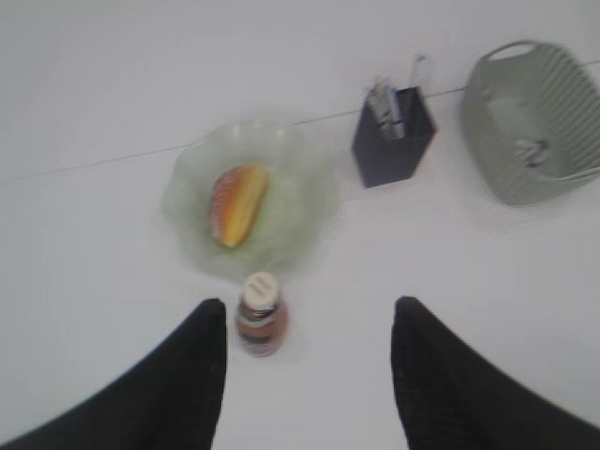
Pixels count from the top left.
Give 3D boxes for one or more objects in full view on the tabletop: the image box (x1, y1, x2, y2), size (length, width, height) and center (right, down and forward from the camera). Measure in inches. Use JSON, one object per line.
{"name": "black pen holder", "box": [352, 88, 436, 188], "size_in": [3.3, 3.2, 4.0], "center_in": [4.7, -4.4, 24.0]}

